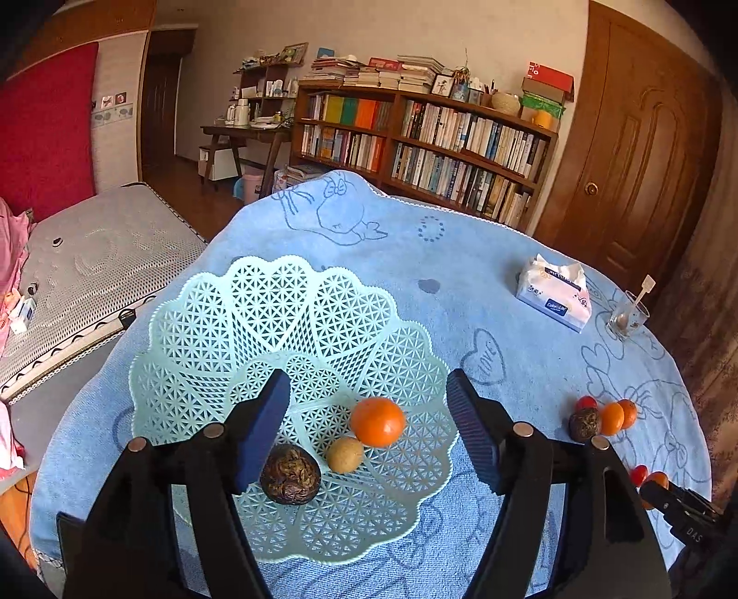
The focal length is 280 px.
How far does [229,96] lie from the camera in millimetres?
2309

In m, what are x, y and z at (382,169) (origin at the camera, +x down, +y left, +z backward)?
(-0.745, -0.089, -1.476)

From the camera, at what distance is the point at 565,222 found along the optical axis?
1.16m

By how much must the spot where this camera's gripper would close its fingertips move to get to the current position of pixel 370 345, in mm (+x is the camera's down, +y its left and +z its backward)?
(2, -3, -106)

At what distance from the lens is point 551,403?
0.813 feet

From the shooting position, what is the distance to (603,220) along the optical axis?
3.298 ft

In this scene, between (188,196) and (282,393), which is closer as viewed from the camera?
(282,393)

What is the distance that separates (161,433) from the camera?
116 mm

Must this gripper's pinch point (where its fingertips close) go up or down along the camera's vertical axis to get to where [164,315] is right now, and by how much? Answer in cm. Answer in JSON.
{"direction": "up", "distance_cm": 2.6}

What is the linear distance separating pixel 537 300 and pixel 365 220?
11.92 inches

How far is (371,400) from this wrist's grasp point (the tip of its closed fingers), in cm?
6.3

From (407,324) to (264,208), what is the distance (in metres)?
0.23

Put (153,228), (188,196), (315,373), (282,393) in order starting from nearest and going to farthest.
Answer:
(282,393)
(315,373)
(153,228)
(188,196)

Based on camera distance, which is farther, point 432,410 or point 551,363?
point 551,363

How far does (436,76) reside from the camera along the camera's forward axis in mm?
1066

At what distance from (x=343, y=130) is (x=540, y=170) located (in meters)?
1.19

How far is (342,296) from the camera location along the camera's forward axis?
0.24 m

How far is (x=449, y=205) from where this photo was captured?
1319mm

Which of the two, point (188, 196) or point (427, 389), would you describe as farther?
point (188, 196)

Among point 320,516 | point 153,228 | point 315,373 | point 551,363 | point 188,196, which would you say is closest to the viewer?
point 320,516

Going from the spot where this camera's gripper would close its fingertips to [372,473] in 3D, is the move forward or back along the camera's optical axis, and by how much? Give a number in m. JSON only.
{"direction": "forward", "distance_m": 0.041}

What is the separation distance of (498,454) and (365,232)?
414mm

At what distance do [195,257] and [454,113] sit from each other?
133.3 cm

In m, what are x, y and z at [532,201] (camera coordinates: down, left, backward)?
(-0.449, -0.739, -1.050)

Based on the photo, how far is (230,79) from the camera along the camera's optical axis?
2.21 meters

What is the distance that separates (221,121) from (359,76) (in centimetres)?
174.2

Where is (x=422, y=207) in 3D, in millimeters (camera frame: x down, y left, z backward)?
(-185, -109, -526)
